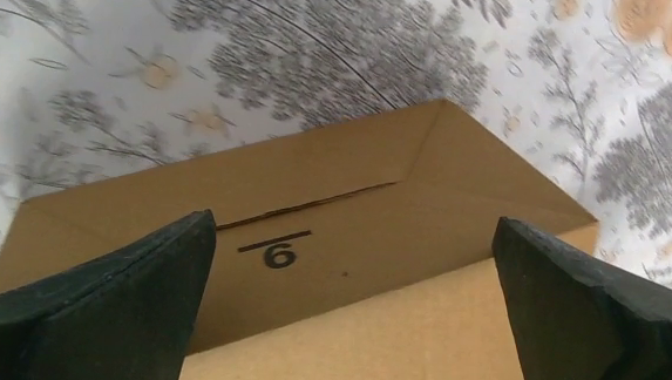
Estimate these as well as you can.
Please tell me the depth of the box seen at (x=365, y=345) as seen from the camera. 15.5 cm
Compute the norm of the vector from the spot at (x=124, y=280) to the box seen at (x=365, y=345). 8.1 cm
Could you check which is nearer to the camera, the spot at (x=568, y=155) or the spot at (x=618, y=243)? the spot at (x=568, y=155)
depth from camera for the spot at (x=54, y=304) 8.1 cm
